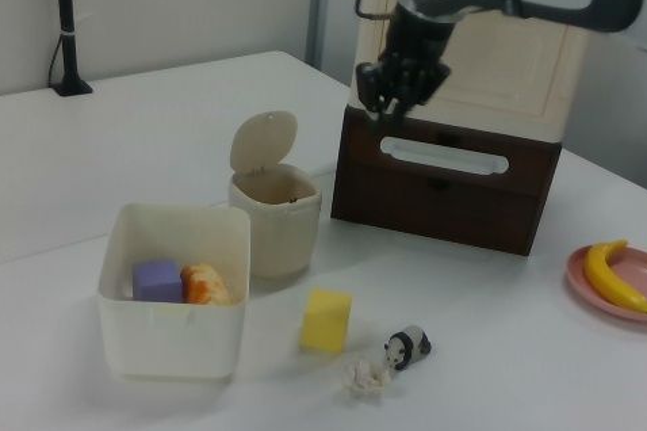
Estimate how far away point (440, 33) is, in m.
0.960
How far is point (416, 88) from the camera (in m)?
1.041
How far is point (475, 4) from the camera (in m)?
0.765
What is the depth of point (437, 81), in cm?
105.9
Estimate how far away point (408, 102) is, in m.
1.061
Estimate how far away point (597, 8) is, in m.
0.677
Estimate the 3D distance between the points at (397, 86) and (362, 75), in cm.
5.0
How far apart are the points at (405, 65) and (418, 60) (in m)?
0.033
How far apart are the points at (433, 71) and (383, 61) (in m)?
0.084
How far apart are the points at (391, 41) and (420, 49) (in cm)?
3.7
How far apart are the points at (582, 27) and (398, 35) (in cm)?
30.6
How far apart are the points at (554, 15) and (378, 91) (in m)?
0.362
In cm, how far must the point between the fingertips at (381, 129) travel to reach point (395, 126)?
2.0
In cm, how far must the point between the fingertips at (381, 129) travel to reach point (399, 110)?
3.6
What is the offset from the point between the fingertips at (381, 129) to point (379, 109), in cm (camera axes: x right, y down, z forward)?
-0.7, -1.8, -4.9
